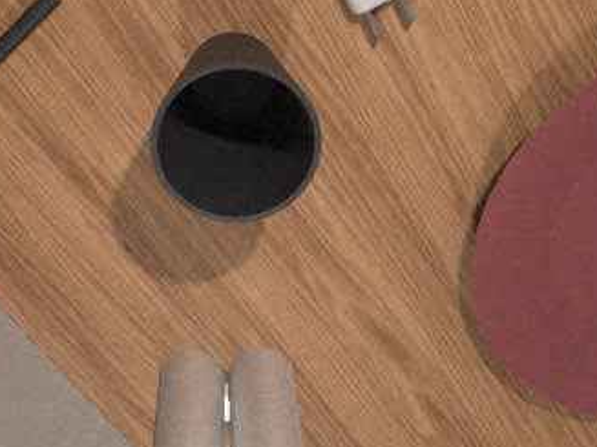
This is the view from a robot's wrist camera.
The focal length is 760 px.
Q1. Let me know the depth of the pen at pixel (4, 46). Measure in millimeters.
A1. 388 mm or so.

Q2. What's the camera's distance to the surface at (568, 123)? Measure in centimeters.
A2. It's about 42.7 cm away.

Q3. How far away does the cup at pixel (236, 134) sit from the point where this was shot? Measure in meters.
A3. It's 0.409 m away.

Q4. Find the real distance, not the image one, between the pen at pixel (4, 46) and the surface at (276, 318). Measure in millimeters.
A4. About 233 mm.

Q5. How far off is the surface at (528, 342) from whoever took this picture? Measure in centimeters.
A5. 49.6 cm.

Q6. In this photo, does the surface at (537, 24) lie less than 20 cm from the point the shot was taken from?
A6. No

